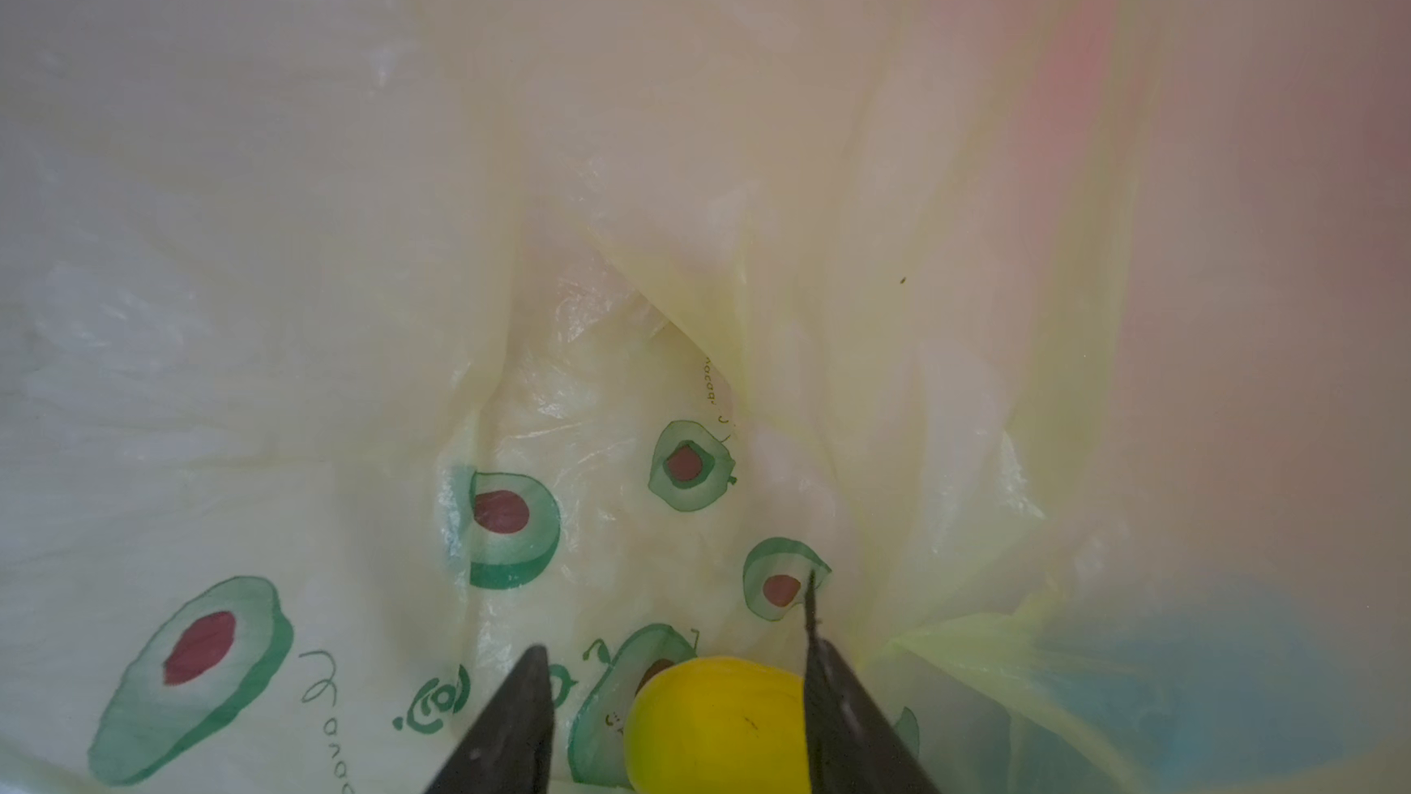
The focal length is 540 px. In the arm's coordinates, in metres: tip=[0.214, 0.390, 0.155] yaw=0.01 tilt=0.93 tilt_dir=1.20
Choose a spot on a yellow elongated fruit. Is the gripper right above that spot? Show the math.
Yellow elongated fruit: pixel (714, 723)
Spot straight below the gripper: (509, 624)
Offset right in the image: about 0.068 m
Offset up in the image: about -0.031 m
Image right, in the arm's axes = (cos(yaw), sin(yaw)) = (cos(0.01), sin(0.01)) = (1.000, 0.010)
Image up, in the arm's axes = (-sin(yaw), cos(yaw)) = (-0.010, 1.000)
Move = offset right * image right + offset up * image up = 0.068 * (1.000, 0.010) + (-0.031) * (-0.010, 1.000) = (0.068, -0.030) m
Goal = tip + move = (0.214, 0.390) + (0.068, -0.030) = (0.282, 0.360) m
Length of the move = sqrt(0.068^2 + (-0.030)^2) = 0.074 m
Lined up (within 0.02 m)? 0.074 >= 0.02, so no
